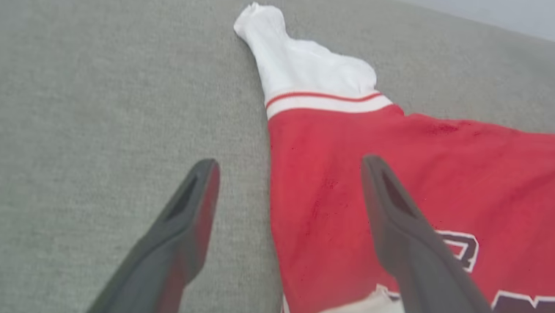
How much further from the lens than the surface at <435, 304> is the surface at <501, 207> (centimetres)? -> 19.3 cm
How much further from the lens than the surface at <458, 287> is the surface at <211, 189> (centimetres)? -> 3.3 cm
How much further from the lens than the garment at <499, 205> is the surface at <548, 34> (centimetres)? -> 42.3 cm
